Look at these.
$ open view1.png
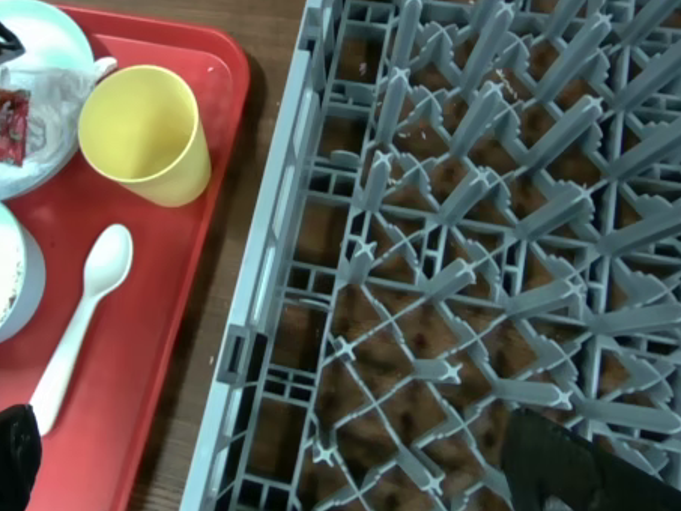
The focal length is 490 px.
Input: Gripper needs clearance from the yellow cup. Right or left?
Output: Right
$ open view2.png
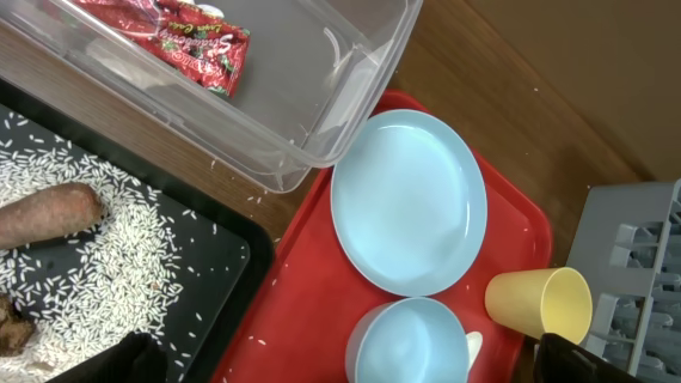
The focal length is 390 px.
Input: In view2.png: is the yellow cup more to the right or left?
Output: Right
